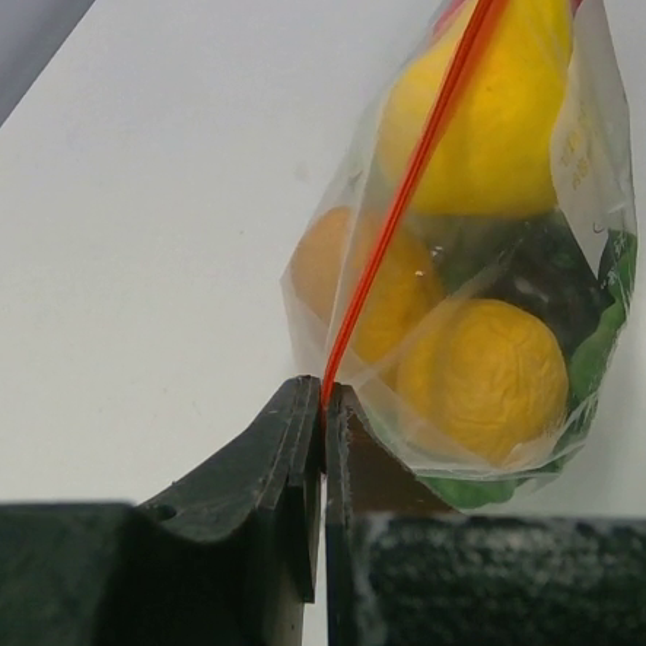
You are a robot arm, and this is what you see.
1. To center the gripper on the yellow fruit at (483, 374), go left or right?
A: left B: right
B: right
